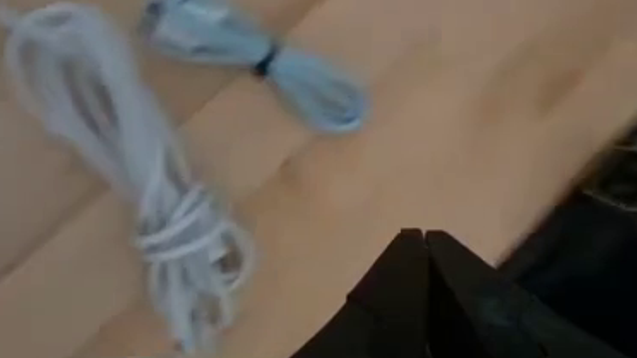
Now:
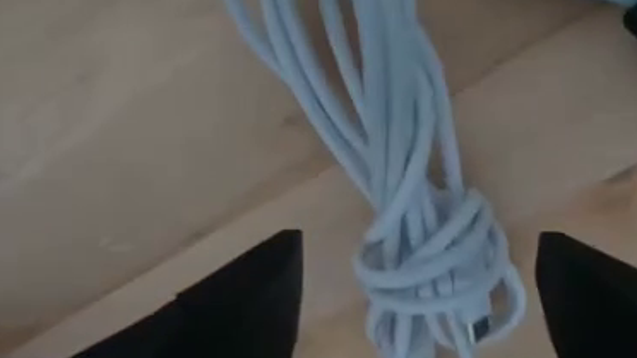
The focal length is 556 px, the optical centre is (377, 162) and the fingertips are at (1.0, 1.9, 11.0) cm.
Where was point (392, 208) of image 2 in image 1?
[150, 191]
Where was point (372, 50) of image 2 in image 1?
[120, 103]
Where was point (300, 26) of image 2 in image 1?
[72, 104]
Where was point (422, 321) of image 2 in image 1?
[183, 266]
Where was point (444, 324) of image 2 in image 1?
[198, 265]
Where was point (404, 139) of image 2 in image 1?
[150, 155]
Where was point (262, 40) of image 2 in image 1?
[48, 117]
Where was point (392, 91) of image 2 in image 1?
[138, 129]
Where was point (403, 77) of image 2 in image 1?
[143, 121]
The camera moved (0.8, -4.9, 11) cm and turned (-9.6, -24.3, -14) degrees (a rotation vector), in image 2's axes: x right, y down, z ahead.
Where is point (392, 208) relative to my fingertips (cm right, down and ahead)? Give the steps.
Match in image 1: (150, 191)
Lens distortion: small
Without the rotation = (150, 191) rotated by (9.6, 24.3, 14) degrees = (405, 74)
Shift in y = 74 - 208 = -134 px
Pixels from centre = 74 - 162 = -88 px
Depth = (focal length · move down - pixels from centre · move ahead) / shift = (556 · (-4.9) - (-88) · 11) / (-134) = (-2724.4 - (-968)) / (-134) = -1756.4 / (-134) = 13.1 cm
Right of the camera = (x - centre x) · depth / focal length = (392 - 377) · 13.1 / 556 = 0.4 cm
Down from the camera = (y - centre y) · depth / focal length = (208 - 162) · 13.1 / 556 = 1.1 cm
From the fingertips = (right, down, depth) - fingertips = (0.4, 1.1, 13.1) - (1.0, 1.9, 11.0) = (-0.6, -0.8, 2.1) cm
Between the fingers? no
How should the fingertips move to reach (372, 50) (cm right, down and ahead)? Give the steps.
Match in image 1: (120, 103)
Lens distortion: small
Without the rotation = (120, 103) rotated by (9.6, 24.3, 14) degrees = (397, -15)
Shift in y = -15 - 50 = -65 px
Pixels from centre = -15 - 162 = -177 px
Depth = (focal length · move down - pixels from centre · move ahead) / shift = (556 · (-4.9) - (-177) · 11) / (-65) = (-2724.4 - (-1947)) / (-65) = -777.4 / (-65) = 12.0 cm
Right of the camera = (x - centre x) · depth / focal length = (372 - 377) · 12.0 / 556 = -0.1 cm
Down from the camera = (y - centre y) · depth / focal length = (50 - 162) · 12.0 / 556 = -2.4 cm
From the fingertips = (right, down, depth) - fingertips = (-0.1, -2.4, 12.0) - (1.0, 1.9, 11.0) = (-1.1, -4.3, 1.0) cm
Between the fingers? no
